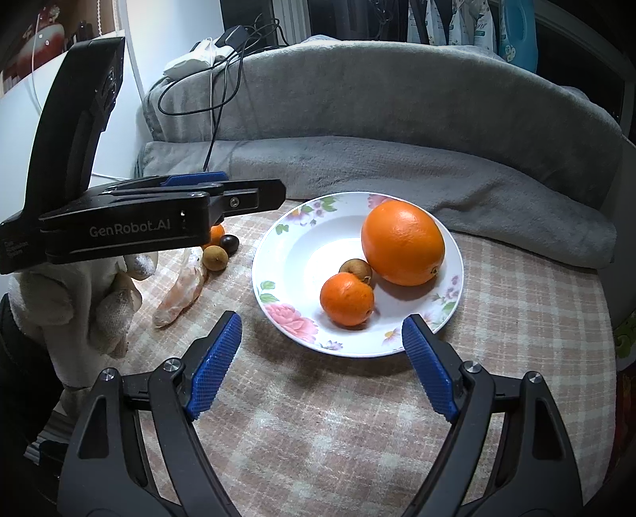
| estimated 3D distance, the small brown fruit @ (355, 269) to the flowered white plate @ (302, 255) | 6.2 cm |
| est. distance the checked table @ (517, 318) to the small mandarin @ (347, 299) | 17.0 cm |
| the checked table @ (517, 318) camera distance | 16.9 cm |
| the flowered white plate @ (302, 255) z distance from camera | 23.7 cm |
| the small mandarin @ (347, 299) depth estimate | 16.5 cm |
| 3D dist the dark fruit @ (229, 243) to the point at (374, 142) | 20.2 cm |
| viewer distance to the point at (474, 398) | 5.4 cm |
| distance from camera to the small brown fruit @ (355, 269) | 19.7 cm |
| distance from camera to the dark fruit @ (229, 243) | 25.7 cm |
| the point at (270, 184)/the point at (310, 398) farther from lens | the point at (310, 398) |
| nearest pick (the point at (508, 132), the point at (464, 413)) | the point at (464, 413) |
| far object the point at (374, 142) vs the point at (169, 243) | the point at (374, 142) |
